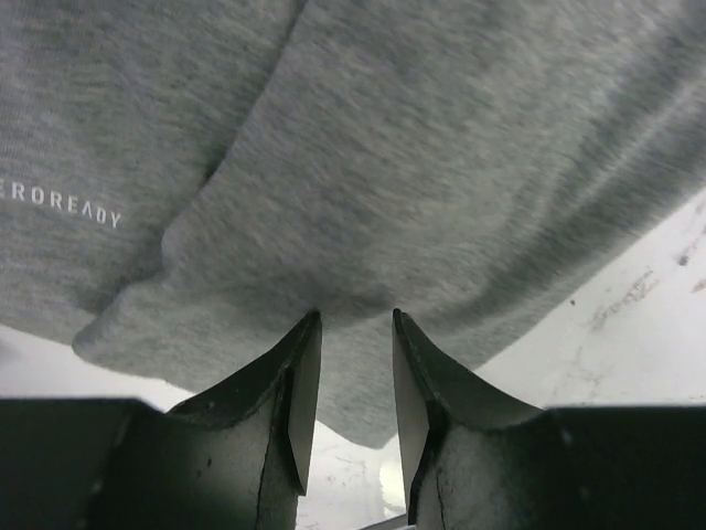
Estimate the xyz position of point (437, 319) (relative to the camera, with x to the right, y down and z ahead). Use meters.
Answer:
(0.030, 0.020, 0.165)

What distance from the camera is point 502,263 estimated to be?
152 millimetres

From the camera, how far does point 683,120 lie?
0.398 ft

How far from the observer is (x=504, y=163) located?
0.114 metres

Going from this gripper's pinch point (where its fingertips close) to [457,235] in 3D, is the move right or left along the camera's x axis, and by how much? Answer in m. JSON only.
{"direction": "right", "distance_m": 0.033}

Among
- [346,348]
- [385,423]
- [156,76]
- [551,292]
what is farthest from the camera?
[385,423]

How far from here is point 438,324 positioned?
16.7 centimetres

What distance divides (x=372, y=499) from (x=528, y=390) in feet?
0.524

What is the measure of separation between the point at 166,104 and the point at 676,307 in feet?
0.725

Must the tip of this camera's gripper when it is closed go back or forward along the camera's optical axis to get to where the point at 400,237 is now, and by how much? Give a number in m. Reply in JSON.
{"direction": "back", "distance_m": 0.024}

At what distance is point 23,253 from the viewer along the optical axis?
0.427 feet

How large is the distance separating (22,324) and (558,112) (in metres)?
0.184

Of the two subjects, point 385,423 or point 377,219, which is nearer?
point 377,219

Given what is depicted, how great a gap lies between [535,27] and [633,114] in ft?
0.151

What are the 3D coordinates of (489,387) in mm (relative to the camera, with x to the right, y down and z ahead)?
(25, 23, 83)

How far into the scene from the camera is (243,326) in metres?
0.149

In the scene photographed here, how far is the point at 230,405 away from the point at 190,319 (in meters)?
0.077

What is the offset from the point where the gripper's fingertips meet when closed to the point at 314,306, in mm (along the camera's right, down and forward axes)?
(-13, -5, -5)

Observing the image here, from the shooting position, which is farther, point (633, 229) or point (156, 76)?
point (633, 229)

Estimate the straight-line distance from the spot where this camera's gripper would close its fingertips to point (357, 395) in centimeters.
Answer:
6.6

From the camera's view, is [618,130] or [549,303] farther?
[549,303]

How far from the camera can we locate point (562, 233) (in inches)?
5.64

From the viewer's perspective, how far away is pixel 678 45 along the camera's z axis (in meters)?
0.108

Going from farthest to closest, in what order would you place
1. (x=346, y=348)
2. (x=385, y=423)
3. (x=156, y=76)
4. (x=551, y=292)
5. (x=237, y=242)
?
1. (x=385, y=423)
2. (x=346, y=348)
3. (x=551, y=292)
4. (x=237, y=242)
5. (x=156, y=76)

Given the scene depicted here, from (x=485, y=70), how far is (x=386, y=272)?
68 mm

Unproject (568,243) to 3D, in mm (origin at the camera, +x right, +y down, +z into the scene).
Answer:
(70, -8, 144)

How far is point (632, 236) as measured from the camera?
137 millimetres
